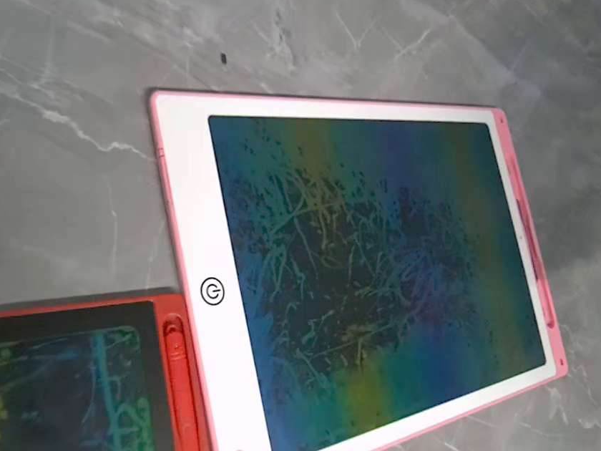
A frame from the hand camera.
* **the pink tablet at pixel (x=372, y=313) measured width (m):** 0.187
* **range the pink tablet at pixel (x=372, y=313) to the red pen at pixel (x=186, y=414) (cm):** 12.2
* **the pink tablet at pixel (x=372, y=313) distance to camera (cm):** 27.2
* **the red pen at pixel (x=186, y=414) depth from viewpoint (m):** 0.214
